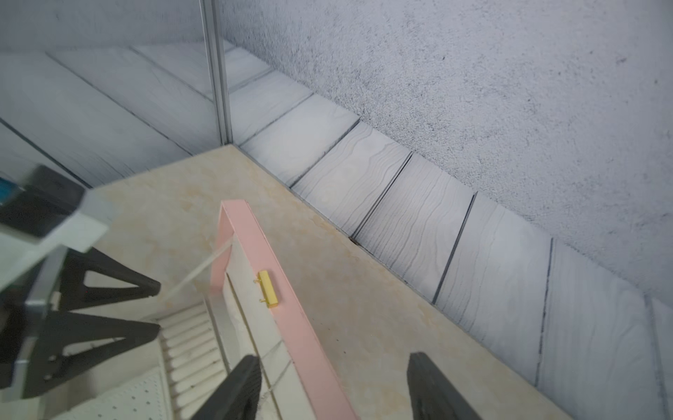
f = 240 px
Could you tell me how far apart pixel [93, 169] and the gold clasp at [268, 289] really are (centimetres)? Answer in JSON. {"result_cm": 60.9}
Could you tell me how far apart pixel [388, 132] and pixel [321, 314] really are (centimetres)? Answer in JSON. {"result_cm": 43.8}
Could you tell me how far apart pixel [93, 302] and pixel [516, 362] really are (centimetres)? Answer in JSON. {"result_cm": 62.6}
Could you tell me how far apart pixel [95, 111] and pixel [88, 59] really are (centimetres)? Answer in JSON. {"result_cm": 9.1}
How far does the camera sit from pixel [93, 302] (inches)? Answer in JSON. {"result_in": 8.6}
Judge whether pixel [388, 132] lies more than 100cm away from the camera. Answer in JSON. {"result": false}
